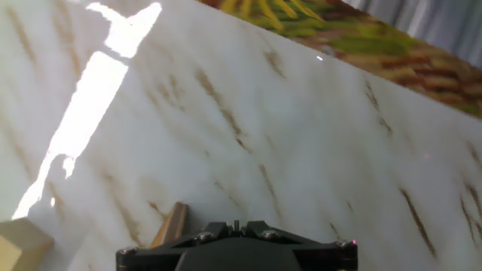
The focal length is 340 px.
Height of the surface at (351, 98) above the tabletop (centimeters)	0.0
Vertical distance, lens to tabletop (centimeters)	45.1
